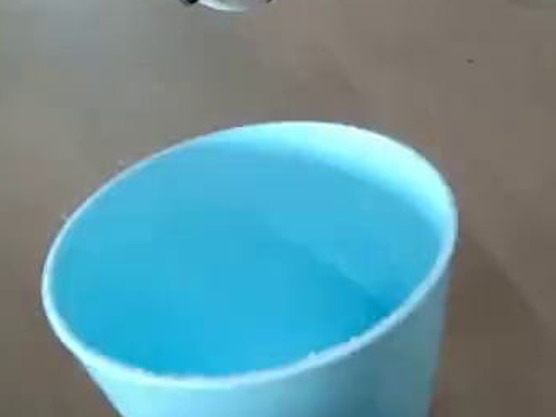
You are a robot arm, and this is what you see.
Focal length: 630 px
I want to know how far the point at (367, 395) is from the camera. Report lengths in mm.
I'd estimate 102 millimeters.

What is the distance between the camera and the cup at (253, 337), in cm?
It's 17.1 centimeters away.

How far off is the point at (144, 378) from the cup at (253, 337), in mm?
roughly 76 millimeters

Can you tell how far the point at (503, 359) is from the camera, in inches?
The camera is 7.2 inches from the point at (503, 359).

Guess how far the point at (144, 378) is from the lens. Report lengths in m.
Estimated at 0.097 meters.

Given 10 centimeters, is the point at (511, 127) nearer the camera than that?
no

